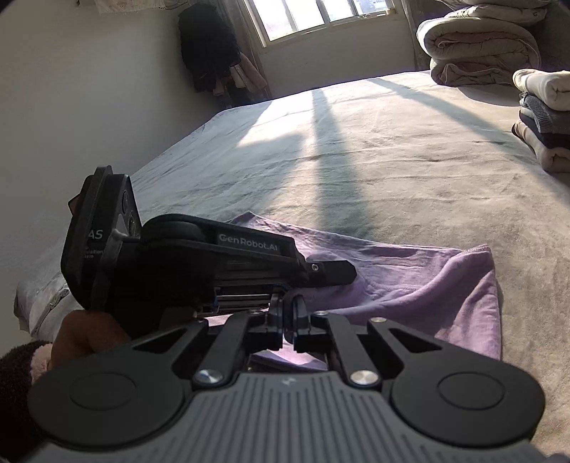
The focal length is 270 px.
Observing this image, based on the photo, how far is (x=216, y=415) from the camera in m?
0.04

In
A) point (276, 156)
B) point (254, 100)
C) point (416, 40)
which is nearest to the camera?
point (276, 156)

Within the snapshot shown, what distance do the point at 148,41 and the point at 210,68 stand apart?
2.275ft

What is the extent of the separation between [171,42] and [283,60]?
1163 millimetres

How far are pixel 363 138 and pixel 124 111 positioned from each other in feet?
6.42

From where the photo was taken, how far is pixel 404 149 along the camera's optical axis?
41.8 cm

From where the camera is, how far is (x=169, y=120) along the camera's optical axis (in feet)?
6.65

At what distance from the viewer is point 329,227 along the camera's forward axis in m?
0.31

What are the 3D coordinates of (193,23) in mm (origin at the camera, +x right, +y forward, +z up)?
(-919, 1855, 2095)

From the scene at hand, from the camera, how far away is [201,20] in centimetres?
184.4

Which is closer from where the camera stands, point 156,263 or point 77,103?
point 156,263

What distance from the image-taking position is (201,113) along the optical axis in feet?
7.78

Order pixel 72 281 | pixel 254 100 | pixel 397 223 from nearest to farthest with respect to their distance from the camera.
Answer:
pixel 72 281, pixel 397 223, pixel 254 100

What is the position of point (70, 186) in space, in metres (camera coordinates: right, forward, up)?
(-1.426, 1.289, 0.331)

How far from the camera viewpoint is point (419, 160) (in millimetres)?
372

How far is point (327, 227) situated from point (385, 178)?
0.423 ft

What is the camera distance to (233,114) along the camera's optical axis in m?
1.52

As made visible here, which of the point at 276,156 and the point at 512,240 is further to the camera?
the point at 276,156

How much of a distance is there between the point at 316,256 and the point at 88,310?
216 mm

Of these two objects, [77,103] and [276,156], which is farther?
[77,103]

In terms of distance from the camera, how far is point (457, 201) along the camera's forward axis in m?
0.27

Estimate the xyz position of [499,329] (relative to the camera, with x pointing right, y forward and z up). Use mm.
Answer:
(140, 124, -62)

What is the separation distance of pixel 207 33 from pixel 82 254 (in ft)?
8.99
